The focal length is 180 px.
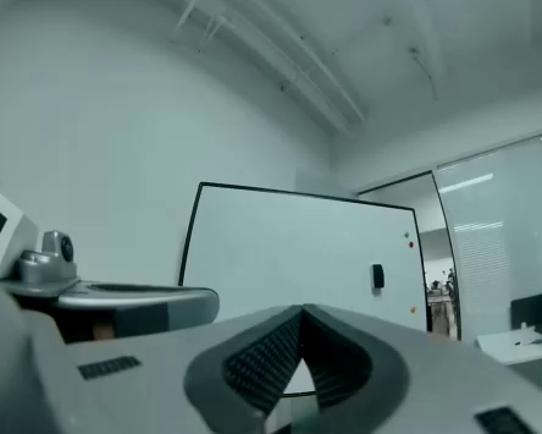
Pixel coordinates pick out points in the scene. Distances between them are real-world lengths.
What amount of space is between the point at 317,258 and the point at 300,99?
215.3 centimetres

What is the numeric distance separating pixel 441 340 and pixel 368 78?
108.49 inches

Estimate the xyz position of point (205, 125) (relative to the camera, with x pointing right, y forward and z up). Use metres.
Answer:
(-0.501, 1.273, 0.668)

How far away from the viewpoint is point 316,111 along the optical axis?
2231 mm

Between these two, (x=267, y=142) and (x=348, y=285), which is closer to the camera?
(x=348, y=285)

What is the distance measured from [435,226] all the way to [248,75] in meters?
2.477

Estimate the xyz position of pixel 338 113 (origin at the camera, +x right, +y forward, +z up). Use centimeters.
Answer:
(83.6, 205.5, 134.6)

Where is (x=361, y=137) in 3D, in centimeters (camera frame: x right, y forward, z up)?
(122.7, 219.9, 110.4)

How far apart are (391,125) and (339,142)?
0.794m

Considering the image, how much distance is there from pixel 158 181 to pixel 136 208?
0.654 feet

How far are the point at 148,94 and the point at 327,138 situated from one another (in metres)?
2.322

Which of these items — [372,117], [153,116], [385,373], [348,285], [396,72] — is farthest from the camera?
[372,117]

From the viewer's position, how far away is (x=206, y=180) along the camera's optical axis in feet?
4.021

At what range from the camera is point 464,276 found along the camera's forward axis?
3.280ft

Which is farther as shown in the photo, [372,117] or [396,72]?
[372,117]

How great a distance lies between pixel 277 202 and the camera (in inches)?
32.94

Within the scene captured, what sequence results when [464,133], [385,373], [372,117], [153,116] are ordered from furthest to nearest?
[372,117], [464,133], [153,116], [385,373]

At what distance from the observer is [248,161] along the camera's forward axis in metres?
1.480

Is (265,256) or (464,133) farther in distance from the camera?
(464,133)

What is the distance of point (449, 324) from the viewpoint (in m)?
1.113

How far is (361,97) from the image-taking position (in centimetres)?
204.8

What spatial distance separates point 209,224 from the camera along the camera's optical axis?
77.5 cm

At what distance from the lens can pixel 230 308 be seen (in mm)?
671
